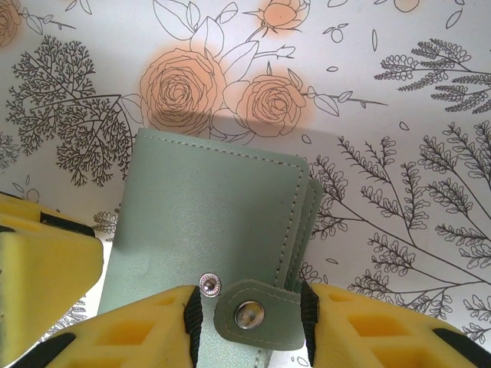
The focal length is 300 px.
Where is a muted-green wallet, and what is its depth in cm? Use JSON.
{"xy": [224, 211], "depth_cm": 10.7}
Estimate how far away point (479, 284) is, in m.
0.11
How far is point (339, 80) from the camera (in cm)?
12.0
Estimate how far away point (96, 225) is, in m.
0.14
